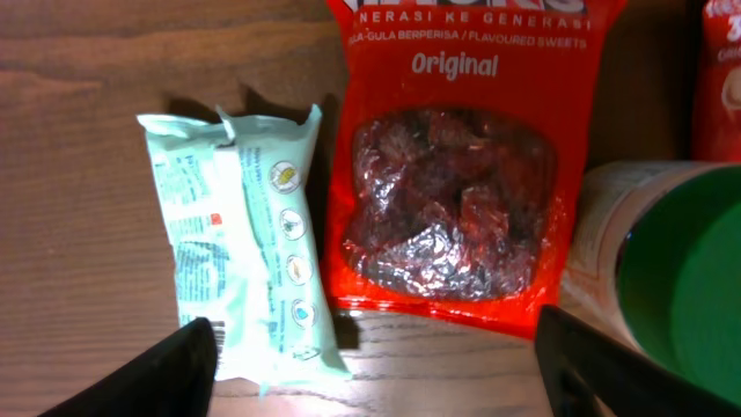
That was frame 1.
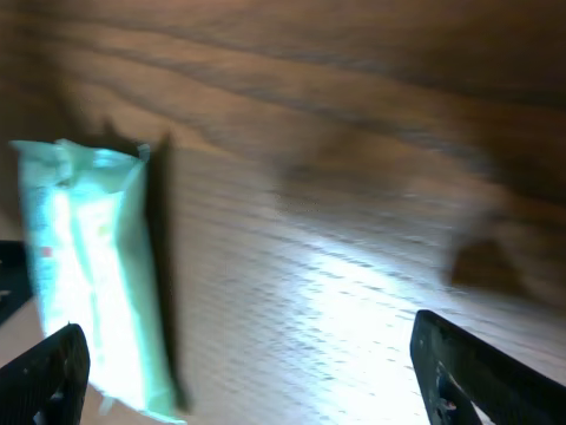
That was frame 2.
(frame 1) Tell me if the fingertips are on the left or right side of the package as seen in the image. Right.
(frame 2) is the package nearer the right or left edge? Left.
